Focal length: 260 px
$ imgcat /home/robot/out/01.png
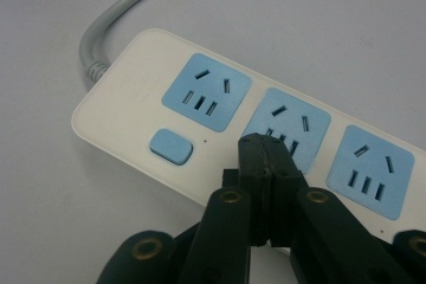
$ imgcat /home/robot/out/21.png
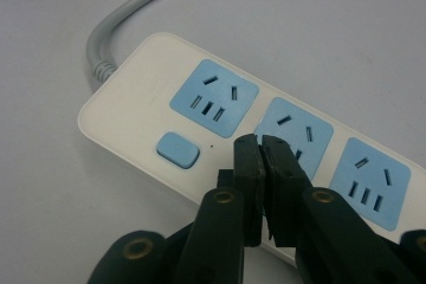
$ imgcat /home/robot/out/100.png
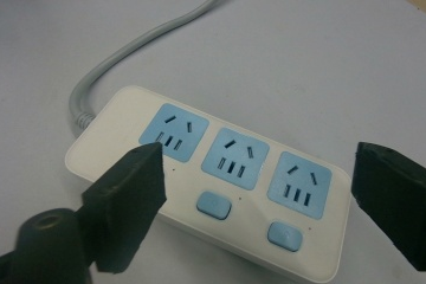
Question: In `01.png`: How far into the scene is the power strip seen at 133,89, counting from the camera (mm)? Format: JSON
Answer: {"answer_mm": 123}

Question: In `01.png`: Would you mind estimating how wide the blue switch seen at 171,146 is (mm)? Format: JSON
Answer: {"answer_mm": 12}

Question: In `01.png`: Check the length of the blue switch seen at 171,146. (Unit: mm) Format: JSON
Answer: {"answer_mm": 19}

